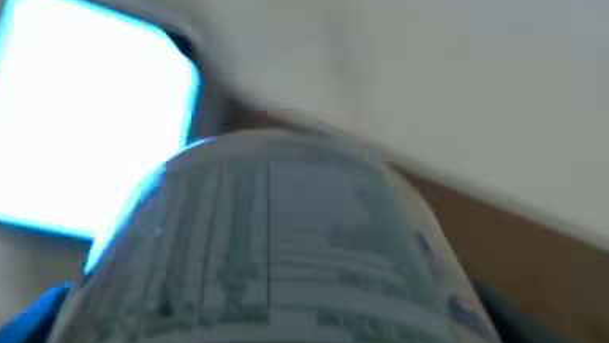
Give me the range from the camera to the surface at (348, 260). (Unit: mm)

Approximately 69 mm.

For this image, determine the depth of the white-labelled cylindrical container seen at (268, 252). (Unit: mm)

Depth: 68 mm.

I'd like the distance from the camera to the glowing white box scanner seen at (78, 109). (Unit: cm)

I'd say 17 cm.

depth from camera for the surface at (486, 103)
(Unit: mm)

Maybe 328 mm.

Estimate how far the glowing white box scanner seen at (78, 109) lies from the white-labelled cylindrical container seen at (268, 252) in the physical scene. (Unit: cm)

Somewhere around 13 cm.

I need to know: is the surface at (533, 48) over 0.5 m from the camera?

no

